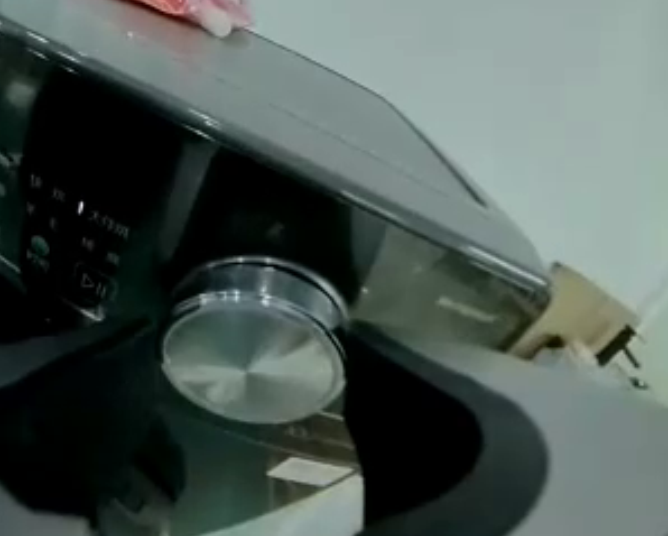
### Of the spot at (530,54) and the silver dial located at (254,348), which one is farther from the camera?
That's the spot at (530,54).

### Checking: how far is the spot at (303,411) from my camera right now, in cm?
Roughly 11 cm from the viewpoint.

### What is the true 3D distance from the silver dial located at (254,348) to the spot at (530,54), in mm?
973 mm

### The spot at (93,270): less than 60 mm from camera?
No.

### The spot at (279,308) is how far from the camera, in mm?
It's 94 mm away.

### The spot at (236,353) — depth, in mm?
Maybe 97 mm.

